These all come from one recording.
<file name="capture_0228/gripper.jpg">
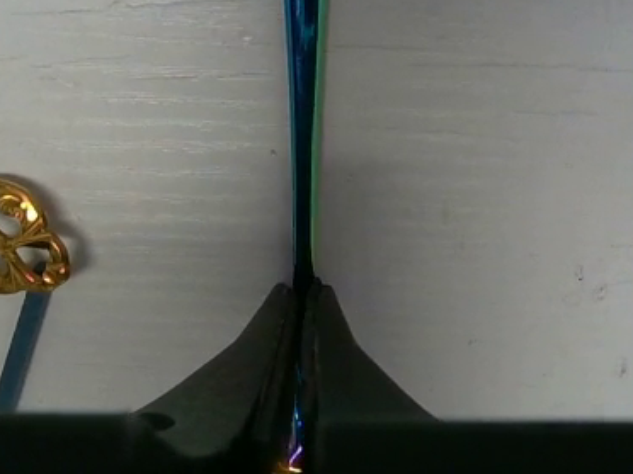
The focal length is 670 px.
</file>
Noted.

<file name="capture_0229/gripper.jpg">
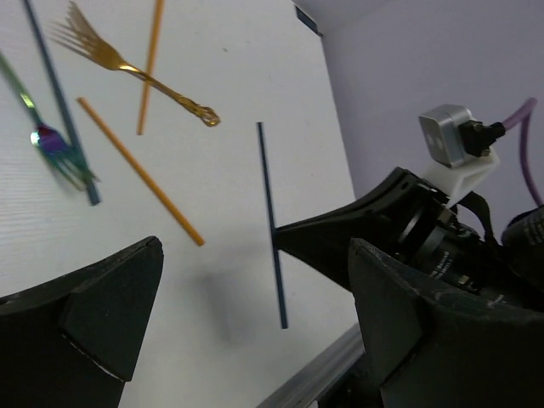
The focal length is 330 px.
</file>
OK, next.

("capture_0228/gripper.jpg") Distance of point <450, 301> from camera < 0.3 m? Yes.
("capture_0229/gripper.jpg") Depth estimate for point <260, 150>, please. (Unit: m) 0.51
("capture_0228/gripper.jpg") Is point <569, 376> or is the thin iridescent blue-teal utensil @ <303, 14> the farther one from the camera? point <569, 376>
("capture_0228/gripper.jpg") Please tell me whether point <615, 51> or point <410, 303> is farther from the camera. point <410, 303>
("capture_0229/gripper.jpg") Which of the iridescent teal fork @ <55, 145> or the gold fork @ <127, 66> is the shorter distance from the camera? iridescent teal fork
